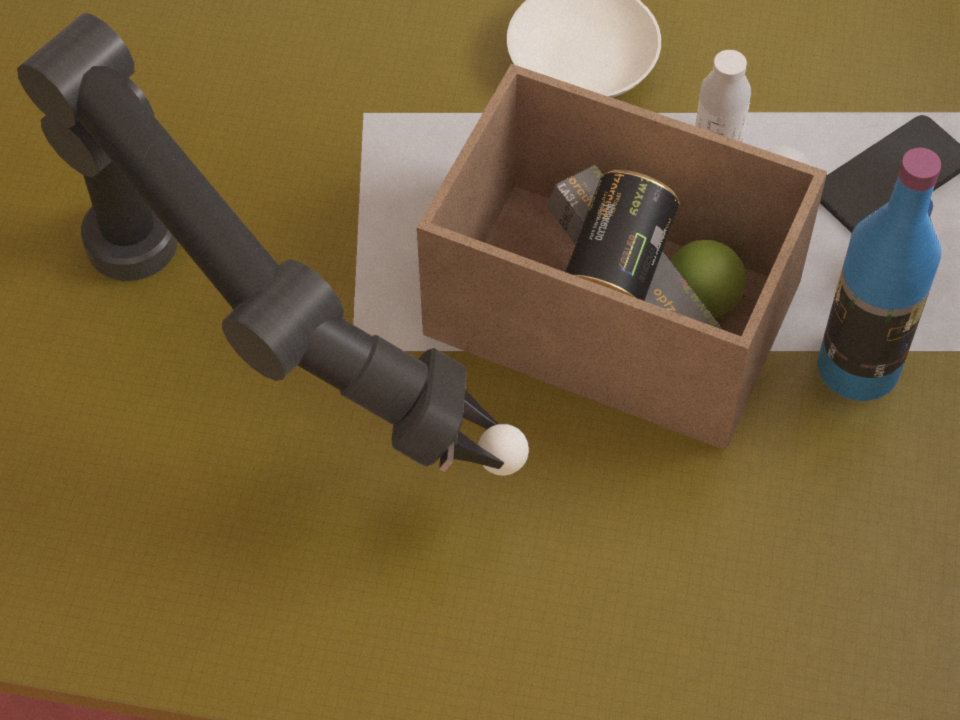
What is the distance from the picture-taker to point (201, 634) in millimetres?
1596

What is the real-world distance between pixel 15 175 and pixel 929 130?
0.90 m

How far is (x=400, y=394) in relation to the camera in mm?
1522

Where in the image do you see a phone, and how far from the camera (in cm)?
(881,168), 184.3 cm

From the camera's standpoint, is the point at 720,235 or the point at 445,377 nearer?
the point at 445,377

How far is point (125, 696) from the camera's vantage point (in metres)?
1.57

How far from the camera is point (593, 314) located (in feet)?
5.25

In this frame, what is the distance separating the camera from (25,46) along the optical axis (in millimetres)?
1945

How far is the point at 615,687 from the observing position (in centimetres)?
156.9

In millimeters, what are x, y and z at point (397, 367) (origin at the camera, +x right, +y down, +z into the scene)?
(-67, 6, 1522)

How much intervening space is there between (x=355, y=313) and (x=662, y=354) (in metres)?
0.32

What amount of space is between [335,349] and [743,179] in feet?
1.38

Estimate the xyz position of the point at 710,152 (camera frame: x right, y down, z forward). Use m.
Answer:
(0.204, -0.184, 1.672)

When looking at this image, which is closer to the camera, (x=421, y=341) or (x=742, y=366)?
(x=742, y=366)

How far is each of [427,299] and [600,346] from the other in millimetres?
169

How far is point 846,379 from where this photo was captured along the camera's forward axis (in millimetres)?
1692

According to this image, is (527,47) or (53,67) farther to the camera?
(527,47)

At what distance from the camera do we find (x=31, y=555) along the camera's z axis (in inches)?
64.44
